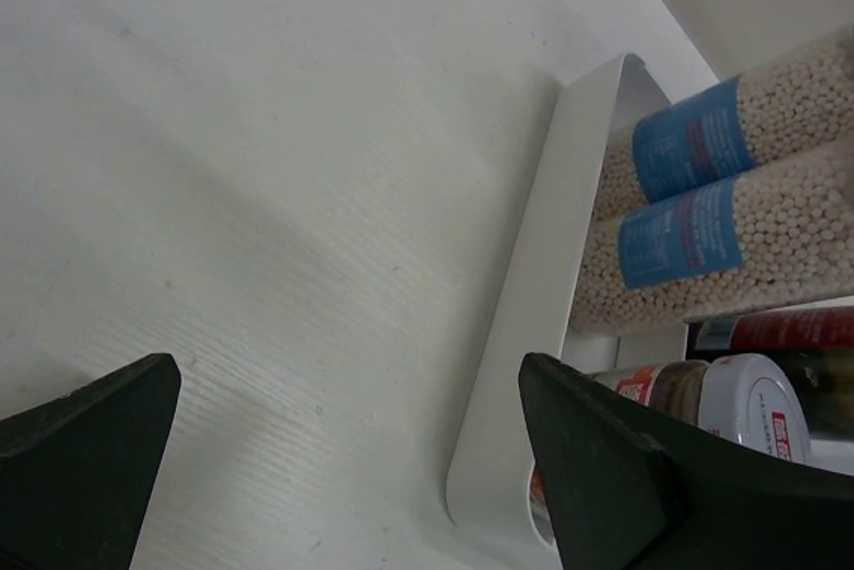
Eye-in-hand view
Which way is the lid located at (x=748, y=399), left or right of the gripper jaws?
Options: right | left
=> right
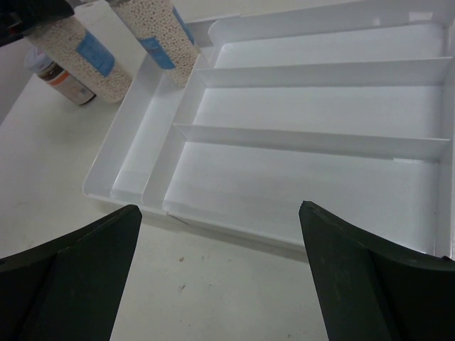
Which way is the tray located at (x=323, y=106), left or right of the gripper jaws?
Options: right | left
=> right
